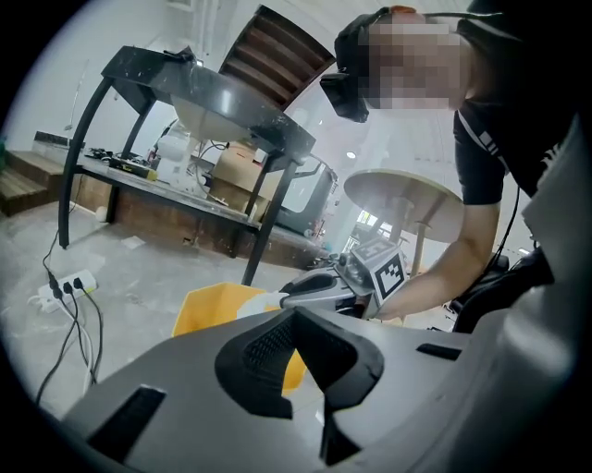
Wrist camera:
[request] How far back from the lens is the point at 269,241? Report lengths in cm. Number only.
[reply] 112.4
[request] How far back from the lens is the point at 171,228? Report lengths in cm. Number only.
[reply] 73.8
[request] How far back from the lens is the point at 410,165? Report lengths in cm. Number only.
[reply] 228.5
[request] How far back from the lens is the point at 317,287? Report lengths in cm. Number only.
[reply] 24.3
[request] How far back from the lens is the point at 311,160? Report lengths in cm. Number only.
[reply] 156.5
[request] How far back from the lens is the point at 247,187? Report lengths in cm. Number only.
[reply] 101.4
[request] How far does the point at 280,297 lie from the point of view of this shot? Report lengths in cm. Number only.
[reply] 19.4
